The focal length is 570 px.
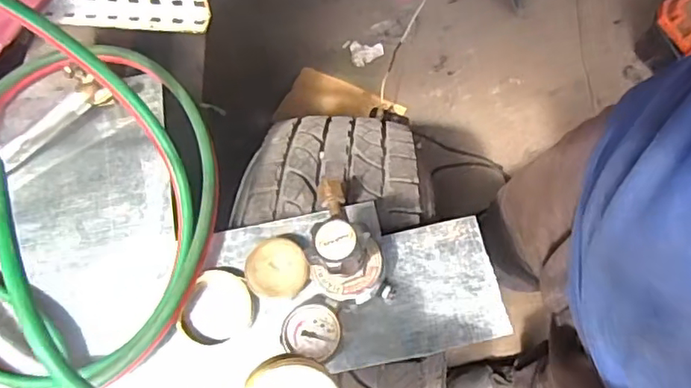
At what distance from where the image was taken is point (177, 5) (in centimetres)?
76.8

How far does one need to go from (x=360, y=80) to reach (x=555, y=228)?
97.3 centimetres

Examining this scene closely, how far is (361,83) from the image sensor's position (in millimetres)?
1521

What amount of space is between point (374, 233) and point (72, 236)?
13.88 inches

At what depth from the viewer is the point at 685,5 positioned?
54.35 inches

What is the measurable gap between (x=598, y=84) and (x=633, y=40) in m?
0.194

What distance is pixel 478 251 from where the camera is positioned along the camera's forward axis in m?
0.613

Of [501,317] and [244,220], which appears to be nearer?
[501,317]

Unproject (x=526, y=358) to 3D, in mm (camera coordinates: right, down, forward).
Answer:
(335, 305, 1050)

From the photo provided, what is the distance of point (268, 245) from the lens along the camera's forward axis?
24.35 inches

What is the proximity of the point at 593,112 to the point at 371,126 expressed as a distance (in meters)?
0.937

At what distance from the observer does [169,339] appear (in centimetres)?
62.0

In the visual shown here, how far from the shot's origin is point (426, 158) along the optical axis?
4.815ft

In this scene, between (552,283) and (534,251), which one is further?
(534,251)

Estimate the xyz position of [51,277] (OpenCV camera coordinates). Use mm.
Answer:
(-339, 97, 654)

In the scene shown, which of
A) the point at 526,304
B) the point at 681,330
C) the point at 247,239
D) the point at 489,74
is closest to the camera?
the point at 681,330

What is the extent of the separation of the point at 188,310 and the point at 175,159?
168 millimetres

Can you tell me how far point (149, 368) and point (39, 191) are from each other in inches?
10.10

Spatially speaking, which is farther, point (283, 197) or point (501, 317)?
point (283, 197)

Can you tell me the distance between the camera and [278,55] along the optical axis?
1.569 m

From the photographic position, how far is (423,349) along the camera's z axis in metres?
0.592

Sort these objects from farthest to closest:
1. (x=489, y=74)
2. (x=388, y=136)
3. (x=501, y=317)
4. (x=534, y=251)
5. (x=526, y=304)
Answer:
1. (x=489, y=74)
2. (x=526, y=304)
3. (x=388, y=136)
4. (x=534, y=251)
5. (x=501, y=317)

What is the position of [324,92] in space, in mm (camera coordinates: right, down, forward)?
(-55, -275, 1531)
